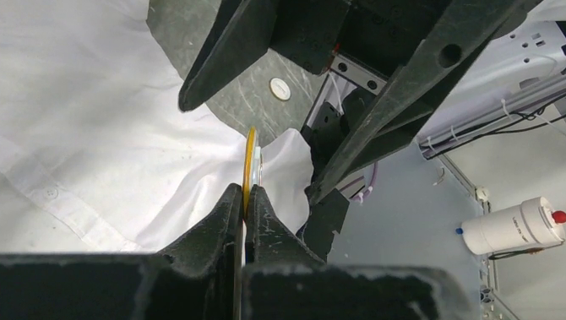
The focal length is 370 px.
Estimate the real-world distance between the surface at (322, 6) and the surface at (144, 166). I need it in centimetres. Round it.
About 27 centimetres

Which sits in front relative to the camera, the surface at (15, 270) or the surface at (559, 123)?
The surface at (15, 270)

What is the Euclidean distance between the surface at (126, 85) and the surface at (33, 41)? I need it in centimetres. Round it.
About 10 centimetres

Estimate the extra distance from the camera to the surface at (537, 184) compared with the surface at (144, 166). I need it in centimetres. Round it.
About 64 centimetres

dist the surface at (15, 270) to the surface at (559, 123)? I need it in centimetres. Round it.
About 91 centimetres

